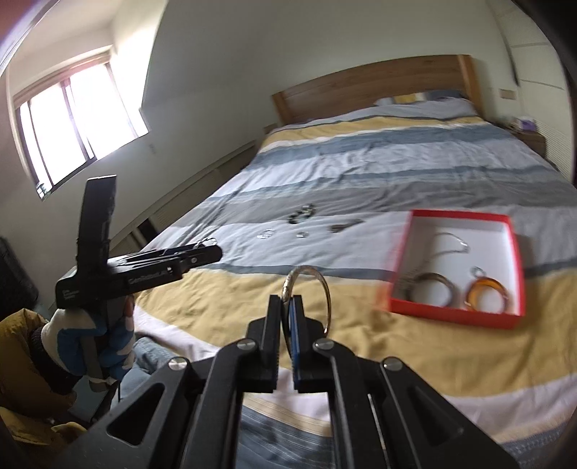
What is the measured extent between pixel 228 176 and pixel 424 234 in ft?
6.392

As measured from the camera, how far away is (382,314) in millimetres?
278

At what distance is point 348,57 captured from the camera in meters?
1.306

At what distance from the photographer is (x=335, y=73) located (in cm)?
142.3

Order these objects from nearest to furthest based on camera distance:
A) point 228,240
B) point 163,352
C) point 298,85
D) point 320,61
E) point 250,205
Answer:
point 163,352 < point 228,240 < point 250,205 < point 320,61 < point 298,85

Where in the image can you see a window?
[69,119]

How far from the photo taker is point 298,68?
154.5 centimetres

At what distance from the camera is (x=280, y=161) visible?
1.222 meters

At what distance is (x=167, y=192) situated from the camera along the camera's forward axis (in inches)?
59.67

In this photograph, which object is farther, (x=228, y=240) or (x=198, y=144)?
(x=198, y=144)

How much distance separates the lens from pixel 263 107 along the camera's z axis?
1960mm

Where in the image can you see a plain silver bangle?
(326, 294)

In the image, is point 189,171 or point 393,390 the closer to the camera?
point 393,390

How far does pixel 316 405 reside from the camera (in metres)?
0.208

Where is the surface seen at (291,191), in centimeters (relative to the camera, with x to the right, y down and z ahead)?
(2.2, -18.3, 76.9)

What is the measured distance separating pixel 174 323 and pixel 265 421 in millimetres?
312

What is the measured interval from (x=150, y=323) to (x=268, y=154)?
1.325 meters

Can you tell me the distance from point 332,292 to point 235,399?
305 millimetres

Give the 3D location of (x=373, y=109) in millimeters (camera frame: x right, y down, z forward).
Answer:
(634, -958, 1298)
